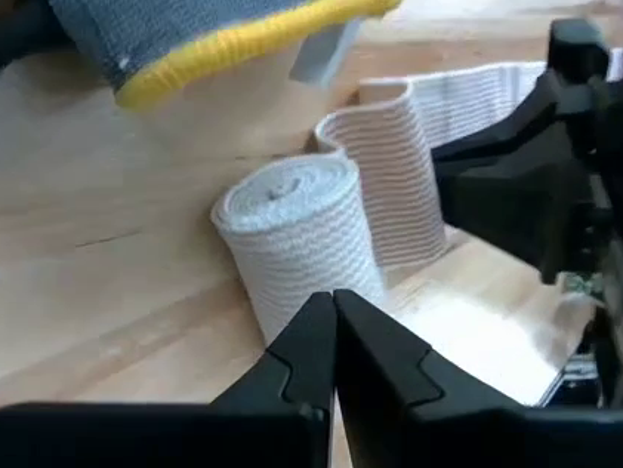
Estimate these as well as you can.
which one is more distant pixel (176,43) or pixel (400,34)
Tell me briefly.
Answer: I'd go with pixel (400,34).
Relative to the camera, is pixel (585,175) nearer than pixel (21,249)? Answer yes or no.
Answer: no
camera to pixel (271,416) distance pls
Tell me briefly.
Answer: Roughly 34 mm.
